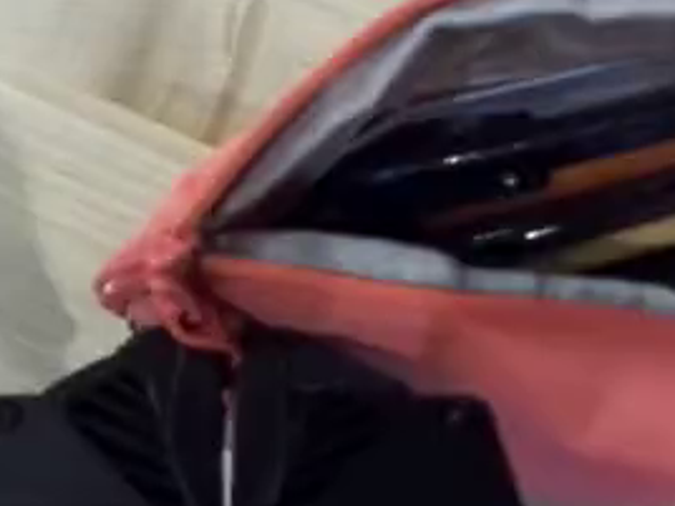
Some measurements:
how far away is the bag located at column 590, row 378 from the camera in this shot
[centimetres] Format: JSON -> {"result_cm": 19.7}
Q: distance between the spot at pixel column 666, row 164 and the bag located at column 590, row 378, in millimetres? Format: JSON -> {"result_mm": 54}
